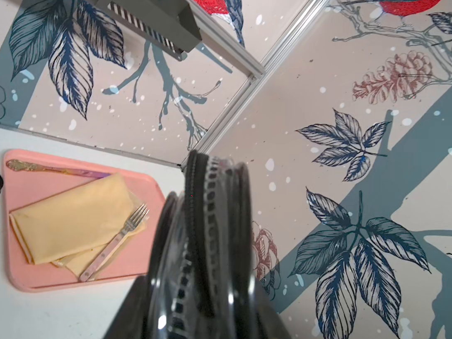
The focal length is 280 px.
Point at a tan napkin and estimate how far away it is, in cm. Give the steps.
Location: (73, 222)
Edges: (67, 191), (92, 258)
Size in the image = sqrt((92 - 67)**2 + (258 - 191)**2) = 72 px
Real size ~ 13.1 cm
Depth = focal length * real size / size in the image = 280 * 13.1 / 72 = 50.9 cm
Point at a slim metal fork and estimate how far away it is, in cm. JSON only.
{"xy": [139, 214], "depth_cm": 62.1}
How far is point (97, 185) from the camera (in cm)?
59.9
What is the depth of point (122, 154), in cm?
83.3
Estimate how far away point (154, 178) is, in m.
0.774
